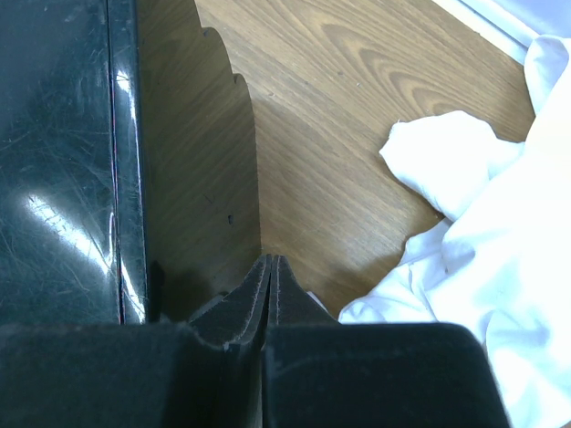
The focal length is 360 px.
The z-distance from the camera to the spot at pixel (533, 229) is 19.3 centimetres.
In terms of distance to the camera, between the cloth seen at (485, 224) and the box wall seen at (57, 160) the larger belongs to the cloth.
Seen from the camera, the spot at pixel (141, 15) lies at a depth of 10.3 centimetres.
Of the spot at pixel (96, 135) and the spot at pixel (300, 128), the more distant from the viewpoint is the spot at pixel (300, 128).
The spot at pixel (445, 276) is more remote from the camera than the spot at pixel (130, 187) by 12.5 centimetres.
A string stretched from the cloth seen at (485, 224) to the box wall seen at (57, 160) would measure 20.7 centimetres.
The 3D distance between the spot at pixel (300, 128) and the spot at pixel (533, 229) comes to 16.9 centimetres.
